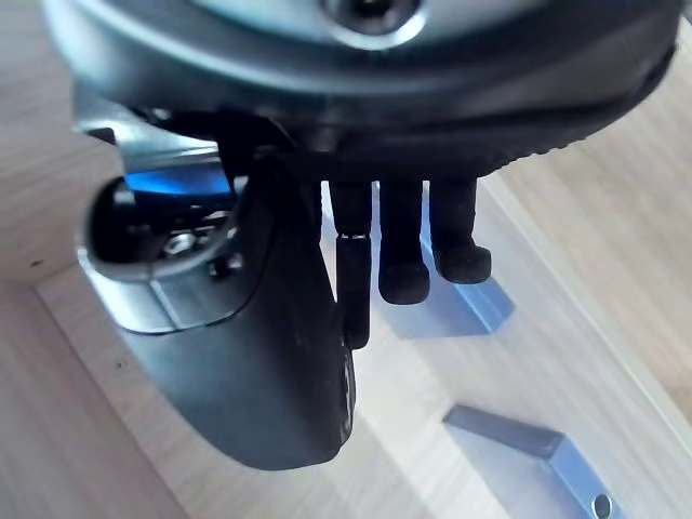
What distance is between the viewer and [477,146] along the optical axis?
6.1 centimetres

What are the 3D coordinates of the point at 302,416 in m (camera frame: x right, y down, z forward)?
(-0.012, 0.036, 0.078)

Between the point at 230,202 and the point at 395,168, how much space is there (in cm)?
3.8

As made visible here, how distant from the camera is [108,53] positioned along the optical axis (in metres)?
0.040

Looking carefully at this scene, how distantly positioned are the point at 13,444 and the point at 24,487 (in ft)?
0.118

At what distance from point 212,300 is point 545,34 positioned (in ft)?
0.185

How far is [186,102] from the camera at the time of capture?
0.149 ft

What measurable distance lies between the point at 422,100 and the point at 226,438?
81 millimetres

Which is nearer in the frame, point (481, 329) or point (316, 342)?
point (316, 342)

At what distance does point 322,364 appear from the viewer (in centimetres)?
7.8

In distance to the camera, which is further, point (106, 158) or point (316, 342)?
point (106, 158)

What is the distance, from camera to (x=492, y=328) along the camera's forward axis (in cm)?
23.0

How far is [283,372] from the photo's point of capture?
0.067 m

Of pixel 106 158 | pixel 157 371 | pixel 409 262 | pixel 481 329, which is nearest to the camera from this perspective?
pixel 157 371

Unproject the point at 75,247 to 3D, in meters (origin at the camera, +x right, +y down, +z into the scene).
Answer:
(-0.345, -0.022, 0.409)

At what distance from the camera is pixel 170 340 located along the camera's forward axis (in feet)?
0.181

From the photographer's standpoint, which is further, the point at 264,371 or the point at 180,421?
the point at 180,421

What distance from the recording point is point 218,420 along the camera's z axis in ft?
0.235

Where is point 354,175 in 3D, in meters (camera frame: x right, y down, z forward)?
(0.000, -0.022, 0.081)

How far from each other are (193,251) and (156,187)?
1.5 cm

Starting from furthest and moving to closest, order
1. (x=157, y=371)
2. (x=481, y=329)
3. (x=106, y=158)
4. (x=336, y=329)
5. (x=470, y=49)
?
(x=106, y=158) > (x=481, y=329) > (x=336, y=329) > (x=157, y=371) > (x=470, y=49)

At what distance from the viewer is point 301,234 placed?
0.223ft

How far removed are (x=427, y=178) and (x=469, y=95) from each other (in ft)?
0.149
